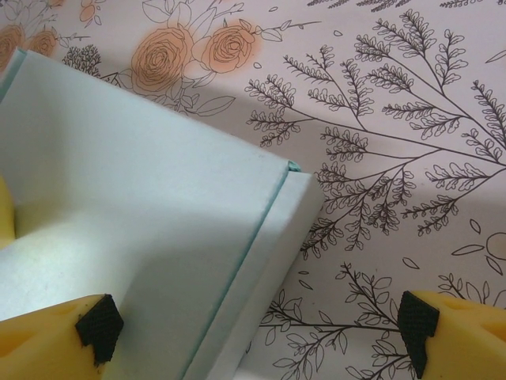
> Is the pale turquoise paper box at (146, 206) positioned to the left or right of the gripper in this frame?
Measured against the claw, the pale turquoise paper box at (146, 206) lies left.
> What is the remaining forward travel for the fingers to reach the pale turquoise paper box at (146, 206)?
For the fingertips to be even with the pale turquoise paper box at (146, 206), the arm must advance 25 mm.
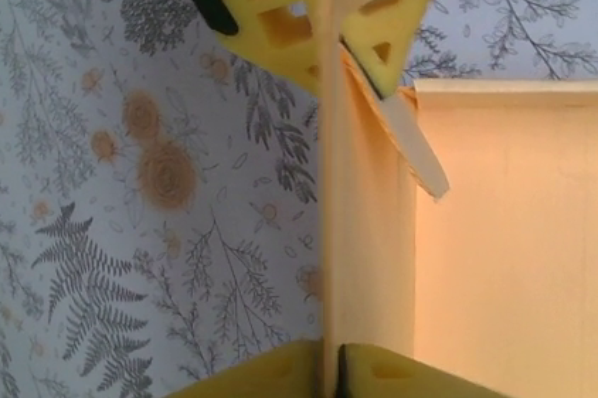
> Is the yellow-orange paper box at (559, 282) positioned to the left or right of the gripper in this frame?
Measured against the claw, the yellow-orange paper box at (559, 282) lies right.
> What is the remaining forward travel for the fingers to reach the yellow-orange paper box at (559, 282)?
For the fingertips to be even with the yellow-orange paper box at (559, 282), the arm must advance 128 mm.
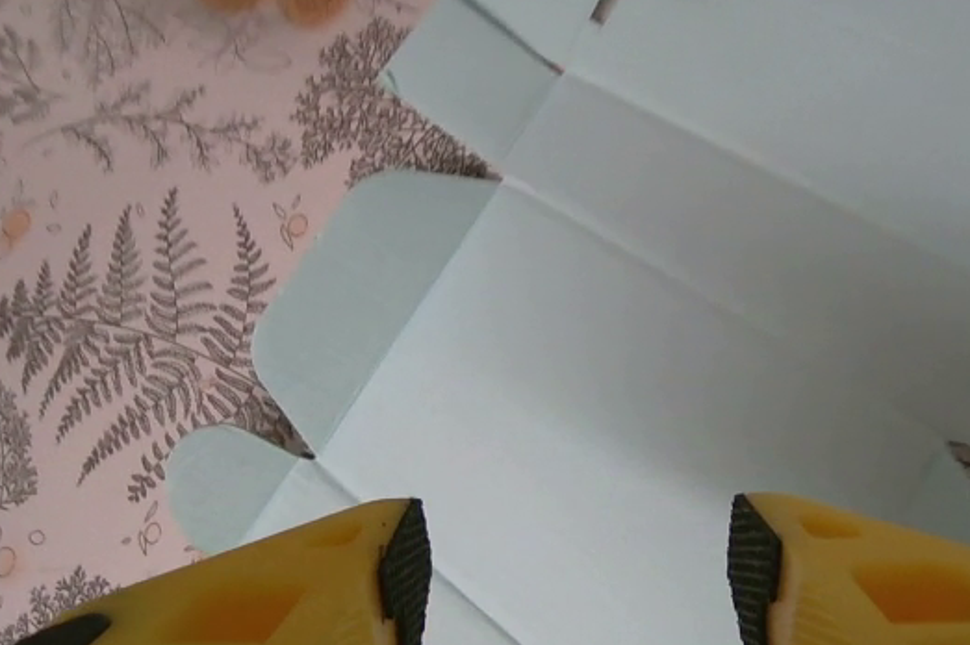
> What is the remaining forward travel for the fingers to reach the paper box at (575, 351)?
For the fingertips to be even with the paper box at (575, 351), the arm must advance 103 mm.
